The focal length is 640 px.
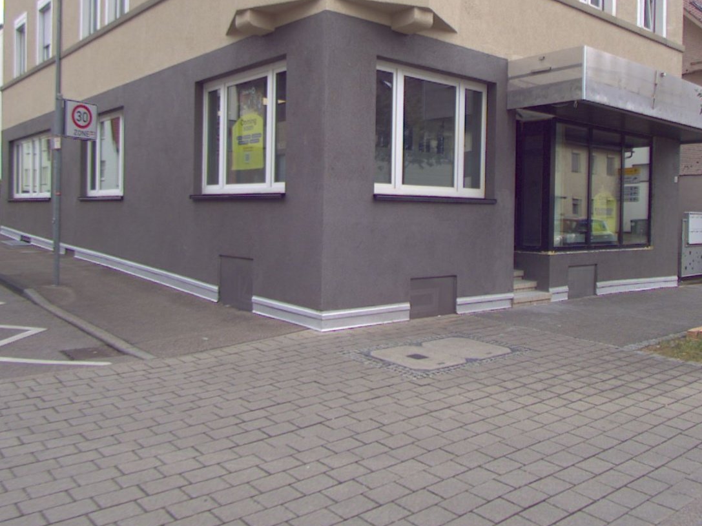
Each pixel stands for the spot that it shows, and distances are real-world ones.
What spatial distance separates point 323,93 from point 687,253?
11116 millimetres

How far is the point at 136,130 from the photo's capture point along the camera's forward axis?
11.5m

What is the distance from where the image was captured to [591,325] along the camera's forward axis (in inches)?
329

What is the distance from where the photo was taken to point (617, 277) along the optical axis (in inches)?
472

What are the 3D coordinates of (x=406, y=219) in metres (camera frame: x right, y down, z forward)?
(0.71, -0.54, 8.25)

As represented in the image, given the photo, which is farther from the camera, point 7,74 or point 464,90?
point 7,74

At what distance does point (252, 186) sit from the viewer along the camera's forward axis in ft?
28.9

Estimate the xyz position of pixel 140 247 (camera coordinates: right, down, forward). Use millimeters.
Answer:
(-3790, -273, 11487)

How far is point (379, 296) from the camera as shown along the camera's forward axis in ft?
26.3

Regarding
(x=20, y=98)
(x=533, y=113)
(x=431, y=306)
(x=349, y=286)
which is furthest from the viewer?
(x=20, y=98)

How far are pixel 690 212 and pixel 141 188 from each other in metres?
12.0

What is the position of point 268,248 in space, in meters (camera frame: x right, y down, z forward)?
(-1.08, -0.19, 8.33)

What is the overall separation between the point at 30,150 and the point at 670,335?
641 inches

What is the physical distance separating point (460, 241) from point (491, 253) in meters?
0.74

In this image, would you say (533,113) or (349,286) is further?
(533,113)

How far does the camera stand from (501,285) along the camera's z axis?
31.6ft

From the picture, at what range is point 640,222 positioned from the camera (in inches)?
516

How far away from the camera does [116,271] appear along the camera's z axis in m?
11.8

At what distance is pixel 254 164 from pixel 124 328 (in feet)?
9.32

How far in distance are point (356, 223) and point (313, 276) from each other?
81 centimetres

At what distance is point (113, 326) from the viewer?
7684mm

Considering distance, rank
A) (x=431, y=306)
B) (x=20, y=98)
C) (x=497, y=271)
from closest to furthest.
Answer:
(x=431, y=306) < (x=497, y=271) < (x=20, y=98)

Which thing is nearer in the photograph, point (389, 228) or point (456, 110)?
point (389, 228)
